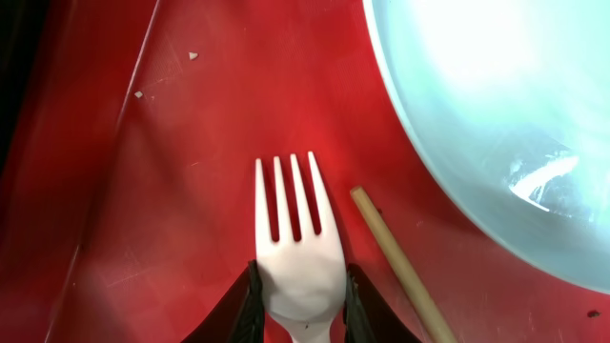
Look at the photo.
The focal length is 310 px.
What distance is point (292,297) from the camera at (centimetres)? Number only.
8.9
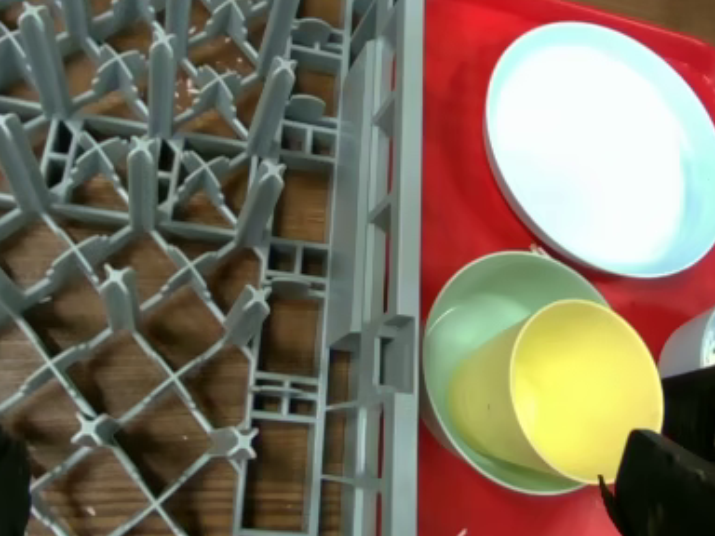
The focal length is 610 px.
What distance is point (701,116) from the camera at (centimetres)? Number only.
43.4
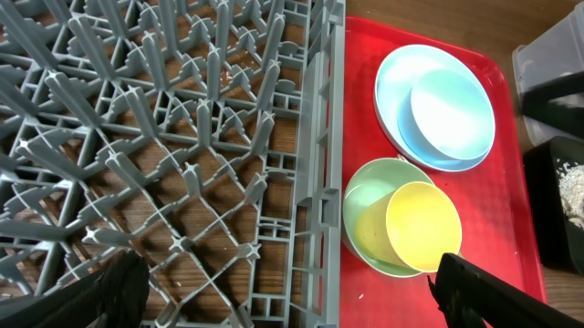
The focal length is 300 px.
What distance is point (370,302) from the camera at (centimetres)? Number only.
30.9
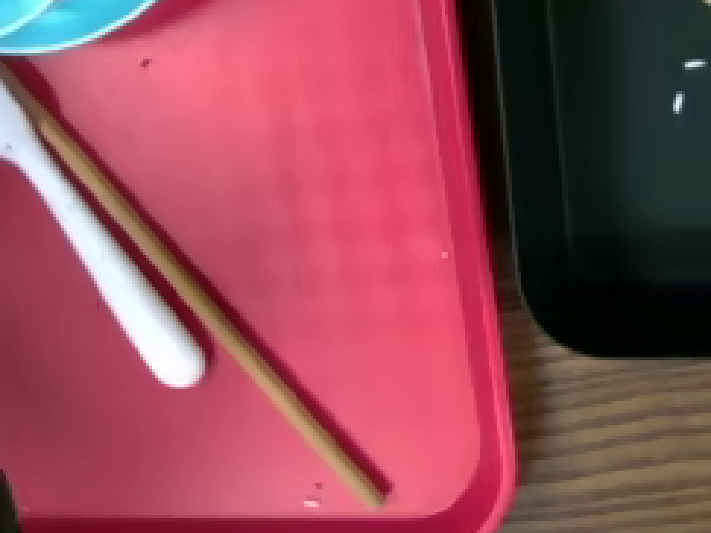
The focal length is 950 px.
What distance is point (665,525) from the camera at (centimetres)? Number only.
32.9
